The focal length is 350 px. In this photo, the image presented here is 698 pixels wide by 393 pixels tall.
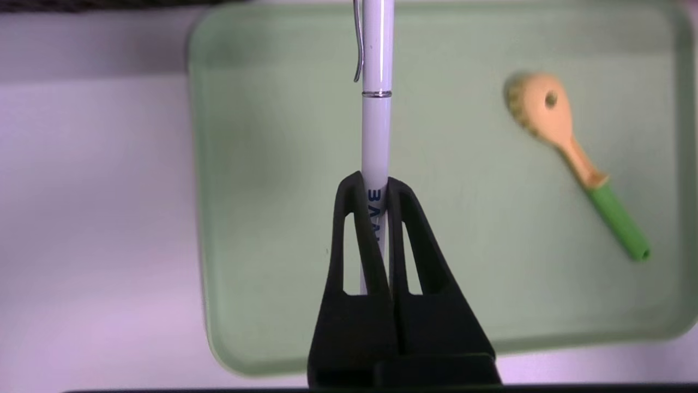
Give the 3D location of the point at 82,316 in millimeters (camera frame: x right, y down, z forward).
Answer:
(-197, 87, 257)

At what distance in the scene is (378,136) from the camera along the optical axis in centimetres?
12.5

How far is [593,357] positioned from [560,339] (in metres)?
0.03

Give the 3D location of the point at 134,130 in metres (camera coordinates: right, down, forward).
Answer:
(-0.159, -0.050, 0.259)

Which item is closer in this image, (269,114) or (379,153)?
(379,153)

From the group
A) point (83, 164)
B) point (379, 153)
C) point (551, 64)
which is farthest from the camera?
point (551, 64)

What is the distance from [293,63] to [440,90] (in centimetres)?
11.4

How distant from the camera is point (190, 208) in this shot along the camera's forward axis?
0.26m

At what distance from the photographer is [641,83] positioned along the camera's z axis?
285mm

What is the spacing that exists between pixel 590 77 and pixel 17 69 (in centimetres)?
43.6

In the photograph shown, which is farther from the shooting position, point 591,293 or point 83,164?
point 591,293

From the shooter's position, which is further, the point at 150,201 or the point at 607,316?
the point at 607,316

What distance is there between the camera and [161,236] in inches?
10.28

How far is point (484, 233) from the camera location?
10.85 inches

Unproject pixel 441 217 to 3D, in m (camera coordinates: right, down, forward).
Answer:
(0.072, 0.015, 0.273)

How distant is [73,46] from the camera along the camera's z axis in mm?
255

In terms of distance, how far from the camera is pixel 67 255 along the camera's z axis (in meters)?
0.26

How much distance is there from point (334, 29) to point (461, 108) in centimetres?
11.5

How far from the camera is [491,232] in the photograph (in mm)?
276

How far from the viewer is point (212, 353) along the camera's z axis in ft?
0.87

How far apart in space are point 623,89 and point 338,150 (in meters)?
0.24

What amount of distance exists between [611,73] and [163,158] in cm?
36.0

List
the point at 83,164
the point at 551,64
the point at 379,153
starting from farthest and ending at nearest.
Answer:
the point at 551,64
the point at 83,164
the point at 379,153
